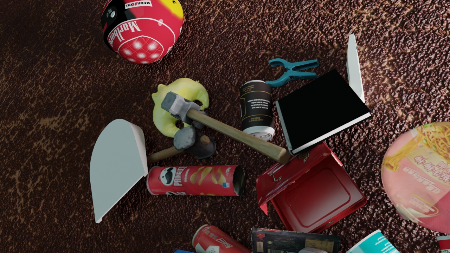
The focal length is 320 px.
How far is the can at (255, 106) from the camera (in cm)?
72.9
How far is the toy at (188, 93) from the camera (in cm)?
85.6
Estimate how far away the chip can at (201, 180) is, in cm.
74.5
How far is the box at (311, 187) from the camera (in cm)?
60.4
